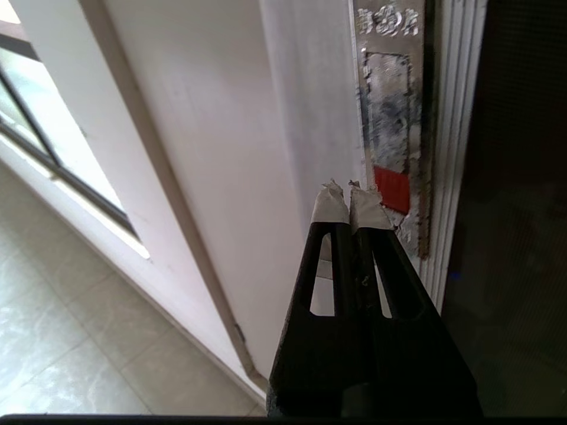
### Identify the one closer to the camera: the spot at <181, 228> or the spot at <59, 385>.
the spot at <181, 228>

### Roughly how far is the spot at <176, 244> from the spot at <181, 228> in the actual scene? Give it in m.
about 0.10 m

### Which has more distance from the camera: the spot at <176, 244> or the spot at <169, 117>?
the spot at <176, 244>

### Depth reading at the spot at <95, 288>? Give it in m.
about 2.13 m

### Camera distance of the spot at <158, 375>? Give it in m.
about 1.68 m

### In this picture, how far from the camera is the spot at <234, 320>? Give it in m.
about 1.19 m

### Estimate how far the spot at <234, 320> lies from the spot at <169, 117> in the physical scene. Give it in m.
about 0.72 m

